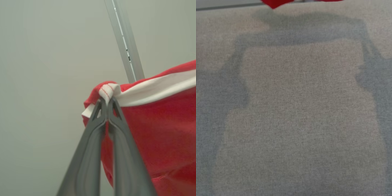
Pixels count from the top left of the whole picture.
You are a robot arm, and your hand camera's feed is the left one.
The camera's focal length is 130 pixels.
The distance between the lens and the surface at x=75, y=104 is 49.7 centimetres.
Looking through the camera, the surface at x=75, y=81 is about 47.8 centimetres away.
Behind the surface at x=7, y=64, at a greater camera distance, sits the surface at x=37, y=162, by 8.1 centimetres.
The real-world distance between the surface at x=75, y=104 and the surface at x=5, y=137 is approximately 25.9 centimetres.
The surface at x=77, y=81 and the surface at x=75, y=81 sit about 0.4 centimetres from each other.
